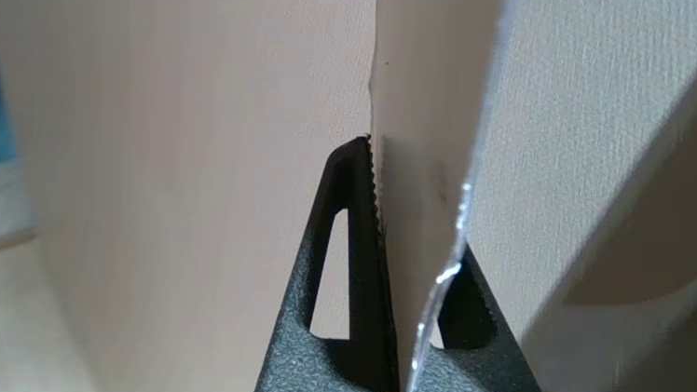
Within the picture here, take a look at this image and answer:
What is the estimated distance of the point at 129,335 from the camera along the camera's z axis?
0.61m

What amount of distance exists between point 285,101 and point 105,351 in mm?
671

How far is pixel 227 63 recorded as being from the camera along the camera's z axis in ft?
0.84

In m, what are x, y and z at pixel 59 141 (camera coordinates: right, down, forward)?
(-0.307, -0.057, 0.623)

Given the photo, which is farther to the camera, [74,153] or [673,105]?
[74,153]

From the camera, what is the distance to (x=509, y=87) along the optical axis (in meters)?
0.14

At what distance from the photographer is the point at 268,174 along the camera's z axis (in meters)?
0.26

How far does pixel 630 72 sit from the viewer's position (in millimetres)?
119

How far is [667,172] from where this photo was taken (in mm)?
107

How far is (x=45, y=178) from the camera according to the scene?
771 millimetres

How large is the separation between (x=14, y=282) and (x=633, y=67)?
3.916 ft

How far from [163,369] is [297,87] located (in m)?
0.40

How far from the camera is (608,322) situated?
0.12 metres

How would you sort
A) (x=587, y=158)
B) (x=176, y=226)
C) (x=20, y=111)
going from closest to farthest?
(x=587, y=158), (x=176, y=226), (x=20, y=111)

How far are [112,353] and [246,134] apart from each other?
1.922 feet

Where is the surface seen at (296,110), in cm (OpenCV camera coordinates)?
(-1.9, -3.2, 22.2)

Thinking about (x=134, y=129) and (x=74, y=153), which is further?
(x=74, y=153)

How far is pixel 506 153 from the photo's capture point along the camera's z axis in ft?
0.49

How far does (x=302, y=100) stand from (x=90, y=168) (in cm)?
38.1

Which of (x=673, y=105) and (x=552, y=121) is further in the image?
(x=552, y=121)

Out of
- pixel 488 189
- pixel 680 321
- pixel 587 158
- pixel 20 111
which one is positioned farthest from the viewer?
pixel 20 111

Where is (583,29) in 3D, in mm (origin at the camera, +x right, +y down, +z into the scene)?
(48, -34, 124)

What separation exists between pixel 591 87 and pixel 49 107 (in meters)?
0.60
